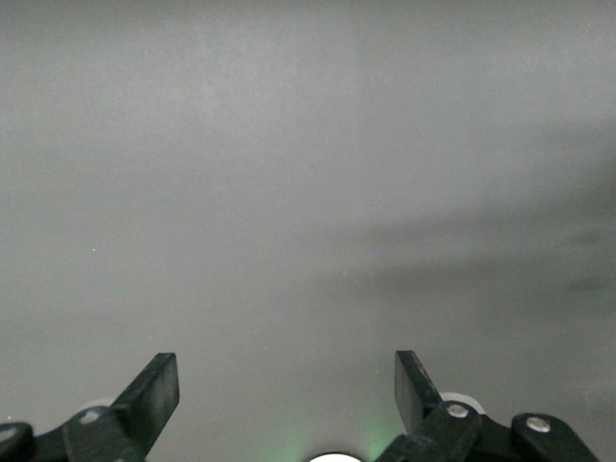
Need depth of the point at (509,54) from the camera. (in centimeters) Return JSON.
Answer:
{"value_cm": 51.0}
Can you tell how far the point at (321,21) is from the camera? (in centimeters) Return JSON.
Answer:
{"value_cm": 50.3}
Give me the range from the camera to the point at (281,263). (in centimeters) Return JSON.
Answer:
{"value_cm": 59.0}
Camera-to-point at (27,143) range? (in centimeters) Return JSON.
Answer:
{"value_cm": 55.0}
What distance separates the point at (57,192) from the camera? (in centimeters) Return JSON.
Answer:
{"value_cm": 56.8}
Find the distance between the point at (586,313) and the camera. (in centimeters) Return JSON.
Answer:
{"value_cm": 60.2}
distance from camera to the point at (258,237)? (in centimeters) Return JSON.
Answer:
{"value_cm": 58.0}
What is the true 3D distance from the point at (27,143) to the point at (258,237)? (in centimeters) Return JSON.
Answer:
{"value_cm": 36.9}
